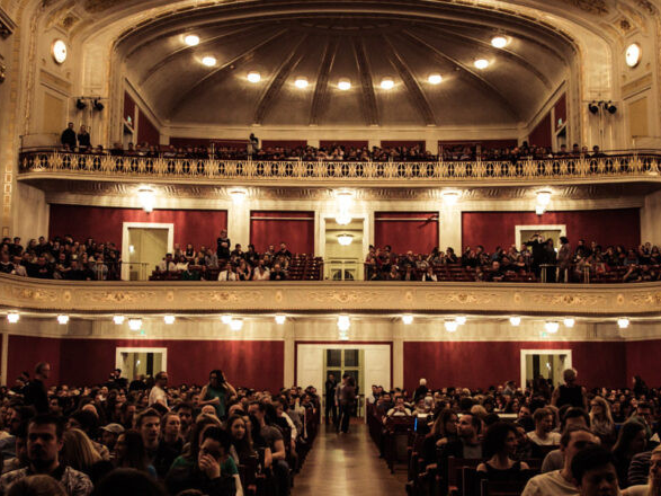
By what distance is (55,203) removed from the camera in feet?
90.9

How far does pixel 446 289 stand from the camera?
77.0 feet

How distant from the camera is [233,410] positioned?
28.4ft

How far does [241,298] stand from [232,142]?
42.3 feet

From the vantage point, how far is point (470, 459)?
320 inches

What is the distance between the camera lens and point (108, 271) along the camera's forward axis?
24.9 m

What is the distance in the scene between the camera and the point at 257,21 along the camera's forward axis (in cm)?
3016

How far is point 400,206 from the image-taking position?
29571 millimetres

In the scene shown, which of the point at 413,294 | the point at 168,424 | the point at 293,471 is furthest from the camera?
the point at 413,294

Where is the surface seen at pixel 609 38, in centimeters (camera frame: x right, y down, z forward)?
(973, -728, 2867)

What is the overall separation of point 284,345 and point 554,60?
14.6 metres

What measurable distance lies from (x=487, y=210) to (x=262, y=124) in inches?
439

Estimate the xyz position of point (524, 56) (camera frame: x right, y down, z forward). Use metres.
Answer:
(7.36, -7.25, 31.32)

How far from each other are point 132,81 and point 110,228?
236 inches

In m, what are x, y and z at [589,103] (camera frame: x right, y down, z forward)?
(8.88, -4.96, 28.23)

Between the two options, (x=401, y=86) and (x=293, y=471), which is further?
(x=401, y=86)

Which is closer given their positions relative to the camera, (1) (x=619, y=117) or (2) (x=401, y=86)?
(1) (x=619, y=117)

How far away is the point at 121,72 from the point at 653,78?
18.1 metres

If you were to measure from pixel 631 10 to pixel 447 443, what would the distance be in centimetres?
2289

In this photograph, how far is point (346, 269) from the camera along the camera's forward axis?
2984 centimetres

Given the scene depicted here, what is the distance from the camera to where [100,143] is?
27713 mm

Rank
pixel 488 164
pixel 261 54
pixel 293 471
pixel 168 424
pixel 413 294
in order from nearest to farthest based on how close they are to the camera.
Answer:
pixel 168 424
pixel 293 471
pixel 413 294
pixel 488 164
pixel 261 54
